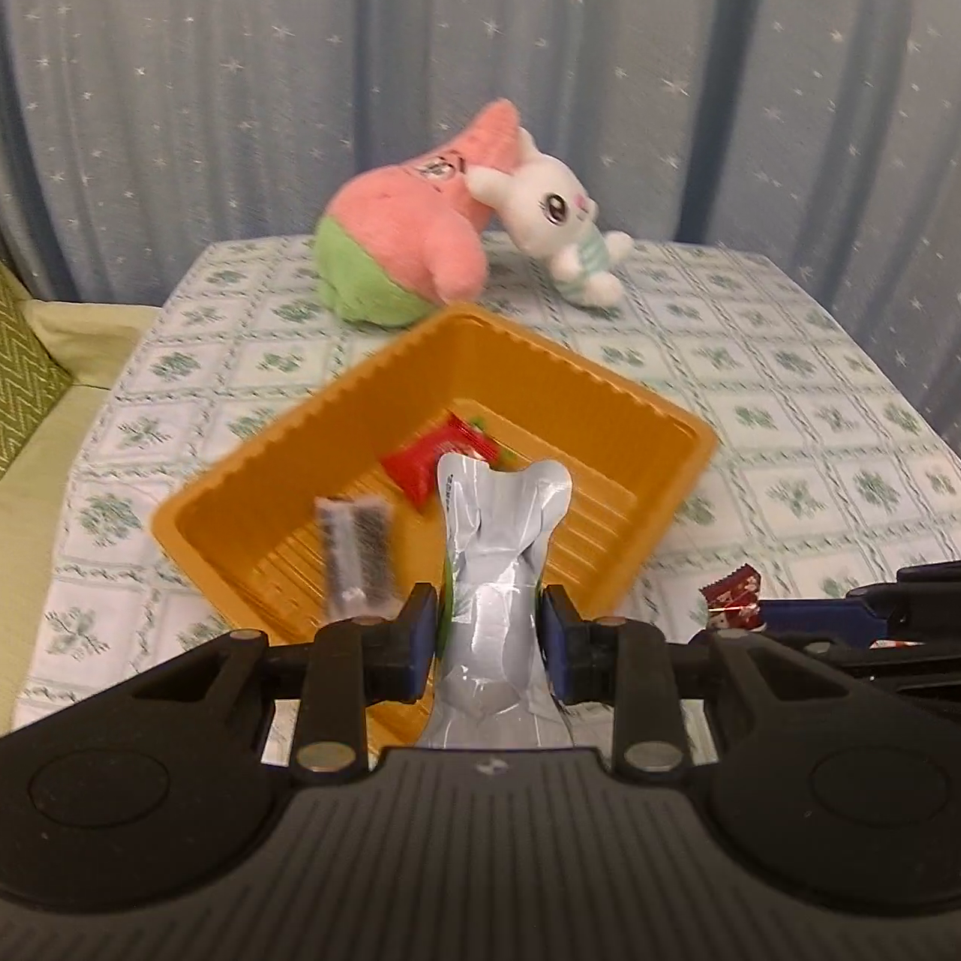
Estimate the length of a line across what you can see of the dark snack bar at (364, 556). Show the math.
Physical size ≈ 3.7 cm
Edge pixels: (324, 561), (389, 554)
Size in the image = √((389 − 324)² + (561 − 554)²) = 65 px
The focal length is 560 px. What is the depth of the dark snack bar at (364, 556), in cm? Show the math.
Distance from the camera = focal length × physical size / size in the image = 560 × 3.7 / 65 = 31.9 cm
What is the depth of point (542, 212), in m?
0.464
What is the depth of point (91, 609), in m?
0.274
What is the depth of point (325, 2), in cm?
56.7
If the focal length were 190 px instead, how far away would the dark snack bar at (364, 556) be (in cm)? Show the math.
Distance from the camera = focal length × physical size / size in the image = 190 × 3.7 / 65 = 10.8 cm
